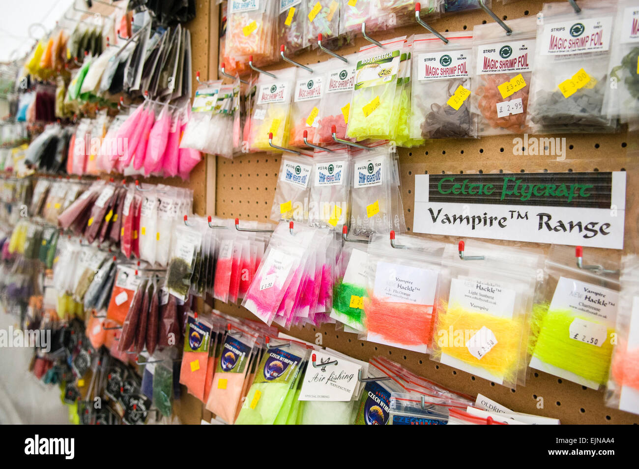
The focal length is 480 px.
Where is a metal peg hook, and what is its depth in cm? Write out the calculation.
Position in the image: (591, 266)
Opposite edges: (574, 254), (616, 274)
Apparent span = sqrt((616 - 574)**2 + (274 - 254)**2) = 47 px
Real span ~ 4.3 cm
Depth = focal length * real span / apparent span = 480 * 4.3 / 47 = 43.9 cm
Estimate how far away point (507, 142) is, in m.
0.520
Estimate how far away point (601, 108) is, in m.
0.430
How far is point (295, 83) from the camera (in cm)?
69.9
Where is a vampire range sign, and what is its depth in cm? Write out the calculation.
Position in the image: (524, 206)
Opposite edges: (415, 204), (624, 210)
Apparent span = sqrt((624 - 415)**2 + (210 - 204)**2) = 209 px
Real span ~ 21.6 cm
Depth = focal length * real span / apparent span = 480 * 21.6 / 209 = 49.6 cm
